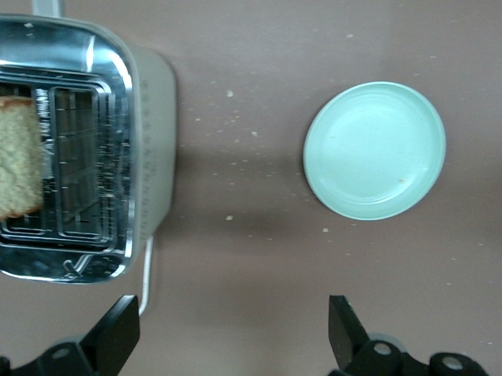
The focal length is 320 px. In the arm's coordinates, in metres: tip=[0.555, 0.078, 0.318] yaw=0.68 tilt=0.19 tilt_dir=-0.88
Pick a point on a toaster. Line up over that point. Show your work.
Toaster: pixel (101, 90)
Spot straight below the gripper: (247, 162)
Error right in the picture ≈ -0.116 m
Error up in the picture ≈ 0.106 m
Picture right, in the arm's axes = (cos(yaw), sin(yaw)) = (cos(0.68), sin(0.68)) = (0.778, 0.629)
Picture up, in the arm's axes = (-sin(yaw), cos(yaw)) = (-0.629, 0.778)
Move = error right * picture right + error up * picture up = -0.116 * (0.778, 0.629) + 0.106 * (-0.629, 0.778) = (-0.157, 0.010) m
Goal = tip + move = (0.555, 0.078) + (-0.157, 0.010) = (0.398, 0.088) m
Distance to move = sqrt((-0.157)^2 + 0.010^2) = 0.157 m
Already lined up (within 0.02 m)? 0.157 >= 0.02, so no
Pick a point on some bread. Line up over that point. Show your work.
Bread: pixel (15, 195)
Spot straight below the gripper: (247, 162)
Error right in the picture ≈ -0.202 m
Error up in the picture ≈ 0.018 m, ignoring height (the point only appears below the landing spot because of the viewpoint)
Picture right, in the arm's axes = (cos(yaw), sin(yaw)) = (cos(0.68), sin(0.68)) = (0.778, 0.629)
Picture up, in the arm's axes = (-sin(yaw), cos(yaw)) = (-0.629, 0.778)
Move = error right * picture right + error up * picture up = -0.202 * (0.778, 0.629) + 0.018 * (-0.629, 0.778) = (-0.168, -0.113) m
Goal = tip + move = (0.555, 0.078) + (-0.168, -0.113) = (0.387, -0.035) m
Distance to move = sqrt((-0.168)^2 + (-0.113)^2) = 0.202 m
Already lined up (within 0.02 m)? 0.202 >= 0.02, so no
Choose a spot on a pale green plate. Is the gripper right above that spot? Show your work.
Pale green plate: pixel (375, 144)
Spot straight below the gripper: (247, 162)
Error right in the picture ≈ 0.186 m
Error up in the picture ≈ 0.025 m
Picture right, in the arm's axes = (cos(yaw), sin(yaw)) = (cos(0.68), sin(0.68)) = (0.778, 0.629)
Picture up, in the arm's axes = (-sin(yaw), cos(yaw)) = (-0.629, 0.778)
Move = error right * picture right + error up * picture up = 0.186 * (0.778, 0.629) + 0.025 * (-0.629, 0.778) = (0.129, 0.136) m
Goal = tip + move = (0.555, 0.078) + (0.129, 0.136) = (0.684, 0.214) m
Distance to move = sqrt(0.129^2 + 0.136^2) = 0.187 m
Lined up (within 0.02 m)? 0.187 >= 0.02, so no
